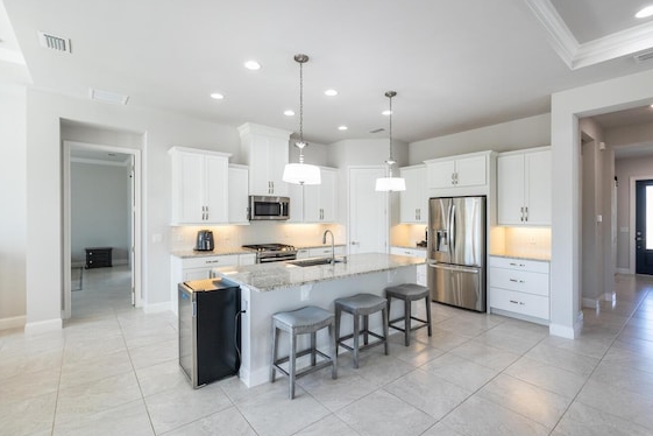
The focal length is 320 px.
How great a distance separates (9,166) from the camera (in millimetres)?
4331

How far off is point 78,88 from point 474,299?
19.5 feet

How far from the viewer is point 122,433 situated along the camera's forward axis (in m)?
2.22

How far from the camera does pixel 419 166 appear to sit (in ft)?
19.4

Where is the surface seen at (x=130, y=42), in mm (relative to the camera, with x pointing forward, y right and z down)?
(2999, -1732, -1556)

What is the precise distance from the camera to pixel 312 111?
4.71m

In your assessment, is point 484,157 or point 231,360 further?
point 484,157

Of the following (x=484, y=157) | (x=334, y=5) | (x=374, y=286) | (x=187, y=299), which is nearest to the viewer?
(x=334, y=5)

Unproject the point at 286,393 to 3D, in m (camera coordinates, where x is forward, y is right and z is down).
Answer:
(2.67, -0.32, 1.45)

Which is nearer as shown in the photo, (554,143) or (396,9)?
(396,9)

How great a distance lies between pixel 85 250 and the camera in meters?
9.18

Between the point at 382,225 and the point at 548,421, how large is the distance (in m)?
4.10

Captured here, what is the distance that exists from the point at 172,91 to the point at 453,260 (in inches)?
180

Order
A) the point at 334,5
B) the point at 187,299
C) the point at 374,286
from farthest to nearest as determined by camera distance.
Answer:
the point at 374,286
the point at 187,299
the point at 334,5

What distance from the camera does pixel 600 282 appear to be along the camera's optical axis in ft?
17.2

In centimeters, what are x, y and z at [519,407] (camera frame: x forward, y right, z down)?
(238, 148, 145)

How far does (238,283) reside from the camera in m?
2.93

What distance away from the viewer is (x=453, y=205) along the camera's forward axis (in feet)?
16.4

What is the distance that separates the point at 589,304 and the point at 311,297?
4701mm

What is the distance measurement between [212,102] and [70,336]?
3375 mm

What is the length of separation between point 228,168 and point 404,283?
323 centimetres

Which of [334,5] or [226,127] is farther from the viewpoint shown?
[226,127]

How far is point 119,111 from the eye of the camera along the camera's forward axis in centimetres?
473
